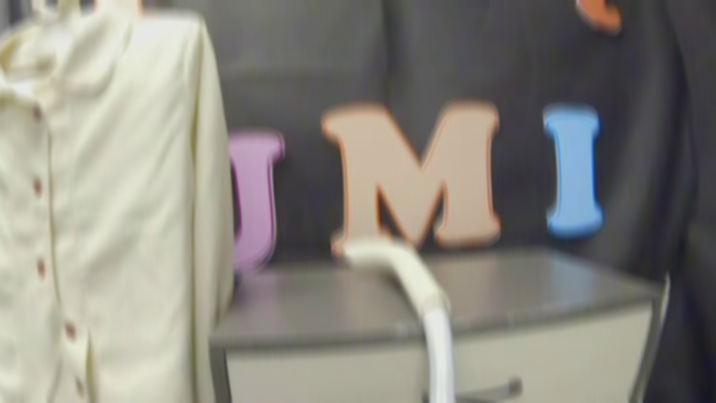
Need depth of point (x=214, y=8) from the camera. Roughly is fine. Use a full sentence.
The distance between the camera and point (x=214, y=8) comes out to 78cm.

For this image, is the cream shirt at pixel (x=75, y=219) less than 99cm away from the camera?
yes

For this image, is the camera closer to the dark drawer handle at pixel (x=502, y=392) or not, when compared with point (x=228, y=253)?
yes

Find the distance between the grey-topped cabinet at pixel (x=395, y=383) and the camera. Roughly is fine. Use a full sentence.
The range from the camera to the grey-topped cabinet at pixel (x=395, y=383) is 41cm.

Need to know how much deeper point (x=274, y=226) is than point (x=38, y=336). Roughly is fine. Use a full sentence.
The depth of point (x=274, y=226) exceeds that of point (x=38, y=336) by 44cm.

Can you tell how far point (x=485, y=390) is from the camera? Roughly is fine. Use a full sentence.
From where the picture was taken, point (x=485, y=390) is about 42cm away.

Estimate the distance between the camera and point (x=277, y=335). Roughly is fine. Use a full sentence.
The depth of point (x=277, y=335) is 40cm.

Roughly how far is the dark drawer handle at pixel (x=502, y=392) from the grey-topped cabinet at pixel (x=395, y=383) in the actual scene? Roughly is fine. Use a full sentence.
As the crow flies, the dark drawer handle at pixel (x=502, y=392) to the grey-topped cabinet at pixel (x=395, y=383) is 12cm.

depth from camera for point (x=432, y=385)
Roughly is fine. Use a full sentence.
In this image, the depth of point (x=432, y=385) is roughly 38cm.

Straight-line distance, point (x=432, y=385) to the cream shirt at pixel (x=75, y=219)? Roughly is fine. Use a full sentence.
The distance of point (x=432, y=385) from the cream shirt at pixel (x=75, y=219) is about 41cm.

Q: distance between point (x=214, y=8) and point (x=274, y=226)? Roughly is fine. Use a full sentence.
The real-world distance between point (x=214, y=8) and point (x=274, y=226) is approximately 51cm.

